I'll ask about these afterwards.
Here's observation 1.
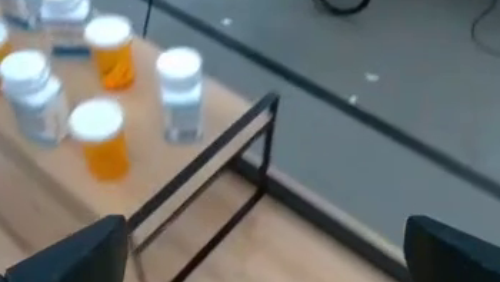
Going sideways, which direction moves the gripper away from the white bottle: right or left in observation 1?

right

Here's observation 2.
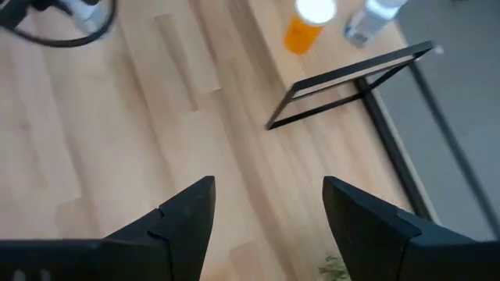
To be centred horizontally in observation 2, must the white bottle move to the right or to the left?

left

